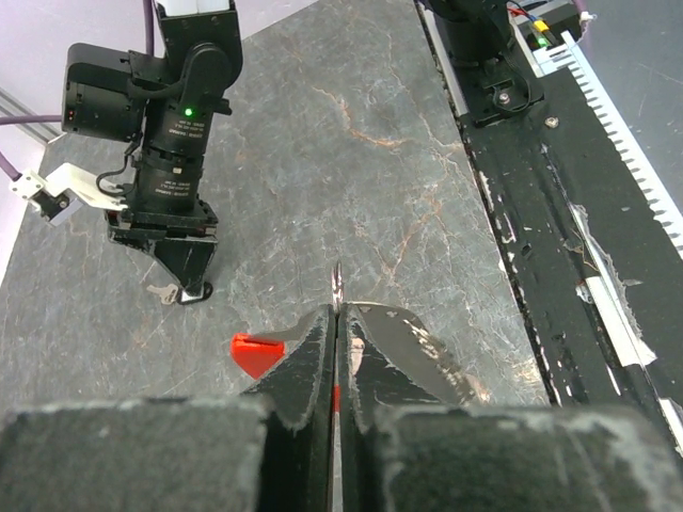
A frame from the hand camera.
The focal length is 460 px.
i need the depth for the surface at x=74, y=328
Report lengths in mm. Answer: Depth: 581mm.
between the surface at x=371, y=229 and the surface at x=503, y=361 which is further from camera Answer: The surface at x=371, y=229 is further away.
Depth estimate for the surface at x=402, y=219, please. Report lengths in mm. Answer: 448mm, roughly.
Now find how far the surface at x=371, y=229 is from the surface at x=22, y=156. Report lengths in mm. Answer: Somewhere around 738mm.
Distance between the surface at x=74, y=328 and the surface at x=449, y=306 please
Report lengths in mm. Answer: That's roughly 474mm.
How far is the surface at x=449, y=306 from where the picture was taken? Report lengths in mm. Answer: The surface at x=449, y=306 sits about 387mm away.
